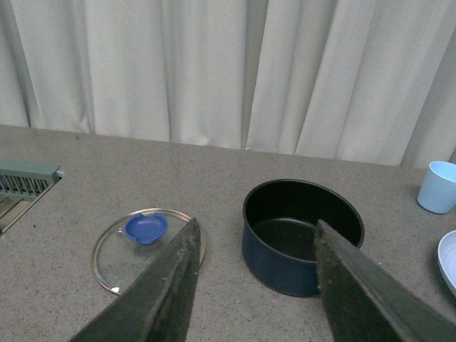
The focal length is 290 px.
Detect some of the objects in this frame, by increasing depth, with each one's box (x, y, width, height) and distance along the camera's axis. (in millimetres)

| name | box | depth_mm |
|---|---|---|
| glass pot lid | [92, 208, 114, 87] | 418 |
| white bowl | [437, 231, 19, 65] | 460 |
| dark blue pot | [242, 180, 122, 117] | 502 |
| light blue cup | [418, 161, 38, 53] | 540 |
| gray-green dish rack | [0, 158, 60, 77] | 604 |
| white curtain | [0, 0, 456, 167] | 617 |

